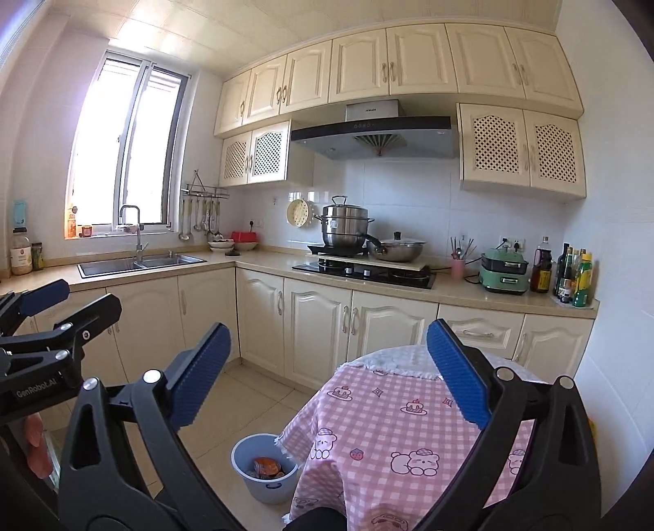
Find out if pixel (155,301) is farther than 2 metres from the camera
no
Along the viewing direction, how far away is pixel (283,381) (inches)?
~57.6 inches
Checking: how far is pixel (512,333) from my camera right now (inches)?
~32.3 inches
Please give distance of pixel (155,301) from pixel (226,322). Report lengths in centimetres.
~54.4 centimetres
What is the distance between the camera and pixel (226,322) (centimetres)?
~150.7 centimetres
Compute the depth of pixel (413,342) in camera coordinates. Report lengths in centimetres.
~104.4 centimetres
